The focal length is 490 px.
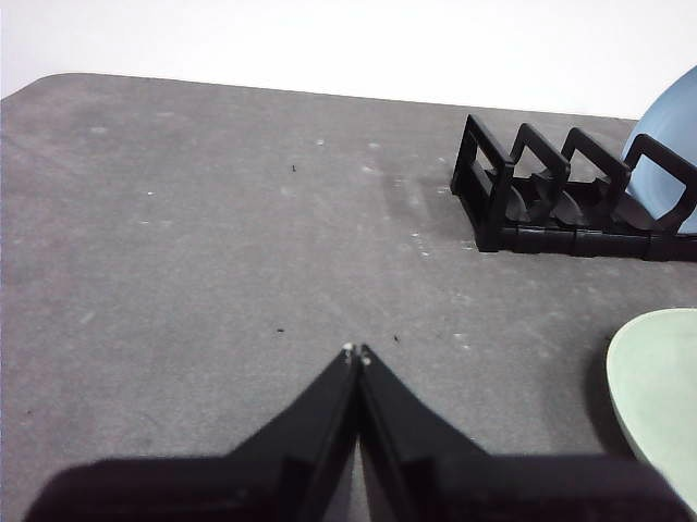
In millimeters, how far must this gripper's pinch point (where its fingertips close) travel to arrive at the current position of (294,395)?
147

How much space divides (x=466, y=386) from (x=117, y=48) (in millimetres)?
670

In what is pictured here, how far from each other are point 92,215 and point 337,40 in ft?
1.494

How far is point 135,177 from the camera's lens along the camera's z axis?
454 mm

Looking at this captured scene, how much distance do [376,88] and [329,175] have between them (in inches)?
11.97

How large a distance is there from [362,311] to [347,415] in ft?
0.737

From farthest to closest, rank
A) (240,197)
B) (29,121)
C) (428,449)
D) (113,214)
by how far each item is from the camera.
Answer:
(29,121) > (240,197) > (113,214) > (428,449)

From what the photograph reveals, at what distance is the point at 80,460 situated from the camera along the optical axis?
225mm

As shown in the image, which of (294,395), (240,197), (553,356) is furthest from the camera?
(240,197)

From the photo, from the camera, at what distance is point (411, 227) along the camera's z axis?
43.5 centimetres

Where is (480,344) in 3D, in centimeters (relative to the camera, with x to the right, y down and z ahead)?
(8.0, 5.3, 31.8)

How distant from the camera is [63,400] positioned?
250 mm

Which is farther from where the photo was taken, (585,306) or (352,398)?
(585,306)

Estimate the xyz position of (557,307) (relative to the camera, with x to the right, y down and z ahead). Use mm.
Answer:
(145, 33, 360)

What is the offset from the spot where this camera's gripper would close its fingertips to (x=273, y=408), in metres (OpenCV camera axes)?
(-0.043, 0.050, 0.127)

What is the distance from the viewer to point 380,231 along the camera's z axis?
423mm

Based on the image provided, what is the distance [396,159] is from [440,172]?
0.053m

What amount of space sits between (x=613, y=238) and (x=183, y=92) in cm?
55.5

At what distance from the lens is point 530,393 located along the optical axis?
0.288m

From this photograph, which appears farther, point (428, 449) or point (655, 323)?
point (655, 323)

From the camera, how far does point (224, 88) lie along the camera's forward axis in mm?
708

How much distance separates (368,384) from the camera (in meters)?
0.106

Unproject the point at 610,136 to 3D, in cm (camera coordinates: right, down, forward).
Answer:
(36.5, -18.1, 71.5)

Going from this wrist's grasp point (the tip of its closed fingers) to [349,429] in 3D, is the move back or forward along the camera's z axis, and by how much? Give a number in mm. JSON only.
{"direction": "back", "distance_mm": 22}

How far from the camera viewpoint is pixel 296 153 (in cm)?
54.1

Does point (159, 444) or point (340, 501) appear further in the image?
point (159, 444)

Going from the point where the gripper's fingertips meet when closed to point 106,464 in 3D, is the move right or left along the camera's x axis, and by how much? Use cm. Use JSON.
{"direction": "left", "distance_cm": 2.8}
